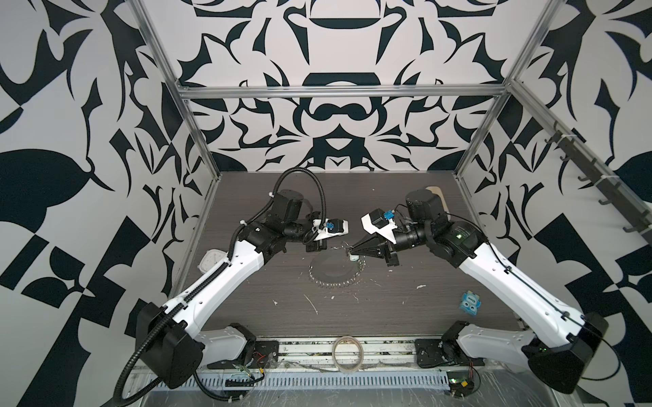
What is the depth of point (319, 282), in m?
0.899
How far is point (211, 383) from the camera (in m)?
0.713
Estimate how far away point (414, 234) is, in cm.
56.1
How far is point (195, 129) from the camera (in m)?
1.051
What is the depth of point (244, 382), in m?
0.737
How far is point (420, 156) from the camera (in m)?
1.207
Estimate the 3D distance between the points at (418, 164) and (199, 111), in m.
0.993
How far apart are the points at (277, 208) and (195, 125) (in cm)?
70.9
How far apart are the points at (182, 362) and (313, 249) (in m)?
0.334
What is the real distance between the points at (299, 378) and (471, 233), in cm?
60.5
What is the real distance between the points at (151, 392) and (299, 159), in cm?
94.3
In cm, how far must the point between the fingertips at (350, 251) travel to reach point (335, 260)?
5.1
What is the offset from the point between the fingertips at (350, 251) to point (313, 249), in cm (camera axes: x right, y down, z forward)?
-9.1, 0.4, 3.7
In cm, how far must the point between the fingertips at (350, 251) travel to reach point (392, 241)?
10.5
